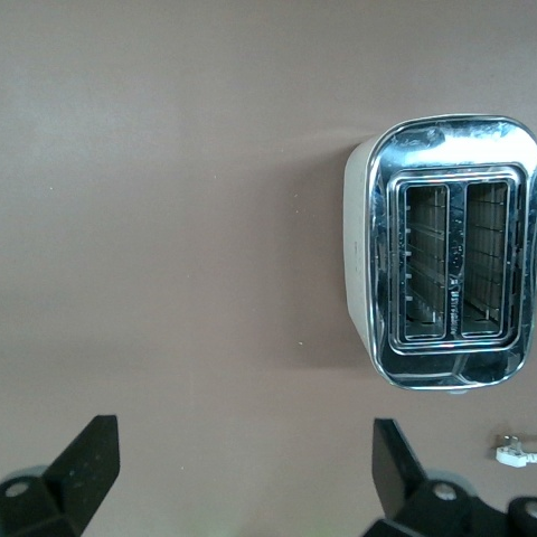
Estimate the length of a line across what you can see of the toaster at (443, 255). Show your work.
Real size ≈ 24.2 cm
Endpoints: (443, 116), (443, 388)
Apparent size = 388 - 116 = 272 px
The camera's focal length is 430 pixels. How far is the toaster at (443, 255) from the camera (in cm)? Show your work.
Distance = focal length * real size / apparent size = 430 * 24.2 / 272 = 38.3 cm
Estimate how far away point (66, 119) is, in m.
0.53
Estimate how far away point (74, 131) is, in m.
0.53
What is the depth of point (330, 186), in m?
0.54
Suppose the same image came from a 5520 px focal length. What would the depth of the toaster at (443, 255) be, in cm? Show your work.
Distance = focal length * real size / apparent size = 5520 * 24.2 / 272 = 491.1 cm
